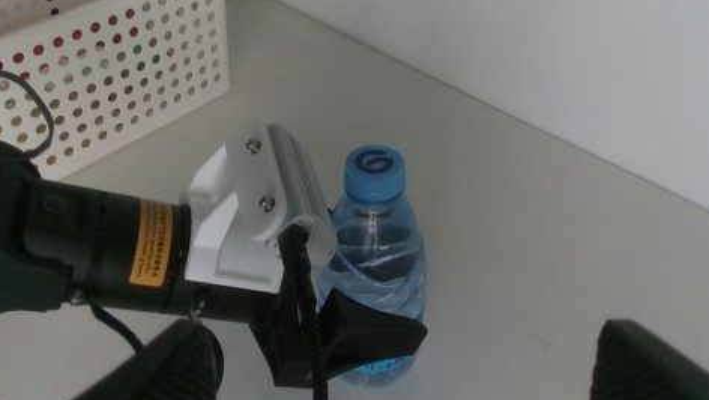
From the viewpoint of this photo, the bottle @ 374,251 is 36.8 centimetres away.
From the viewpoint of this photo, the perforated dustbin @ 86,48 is 53.0 centimetres away.
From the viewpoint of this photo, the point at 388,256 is 37.0 centimetres away.
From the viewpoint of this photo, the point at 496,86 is 66.2 centimetres away.
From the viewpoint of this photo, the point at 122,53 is 55.9 centimetres away.
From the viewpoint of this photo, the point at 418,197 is 59.6 centimetres away.
